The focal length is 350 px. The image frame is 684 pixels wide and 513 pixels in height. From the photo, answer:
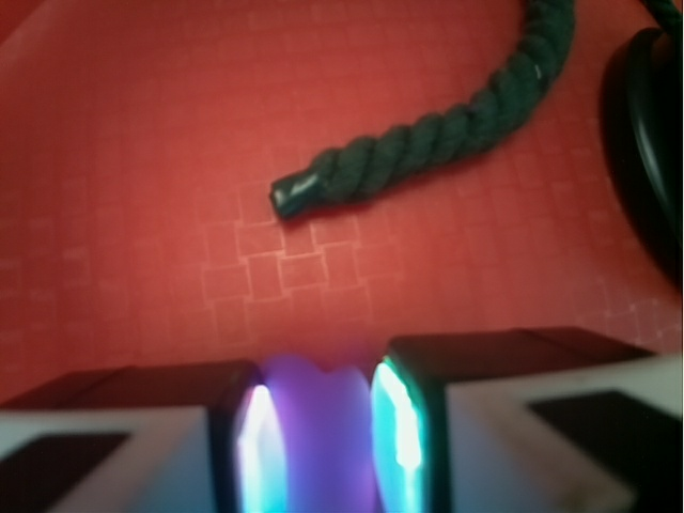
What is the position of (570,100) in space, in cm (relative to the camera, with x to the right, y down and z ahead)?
(6.6, -4.3, 9.0)

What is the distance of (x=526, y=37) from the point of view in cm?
8.0

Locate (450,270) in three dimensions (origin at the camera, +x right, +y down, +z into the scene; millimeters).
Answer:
(29, 2, 80)

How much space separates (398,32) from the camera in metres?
0.089

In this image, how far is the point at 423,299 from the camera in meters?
0.079

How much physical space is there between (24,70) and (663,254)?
17.3 centimetres

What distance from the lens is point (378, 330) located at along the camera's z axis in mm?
77

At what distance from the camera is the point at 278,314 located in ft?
0.252

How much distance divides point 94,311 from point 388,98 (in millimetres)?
84

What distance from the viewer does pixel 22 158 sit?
0.079 meters

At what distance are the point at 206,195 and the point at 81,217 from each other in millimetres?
29

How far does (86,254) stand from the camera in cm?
7.6

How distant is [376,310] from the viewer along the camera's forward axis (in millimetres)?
78

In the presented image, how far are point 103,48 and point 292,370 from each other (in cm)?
9.3

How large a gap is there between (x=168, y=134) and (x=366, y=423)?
3.13 inches

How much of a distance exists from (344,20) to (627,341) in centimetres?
10.9

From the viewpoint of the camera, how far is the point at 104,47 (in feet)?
0.277

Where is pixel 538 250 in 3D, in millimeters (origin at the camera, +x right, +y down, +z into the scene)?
(51, -3, 82)
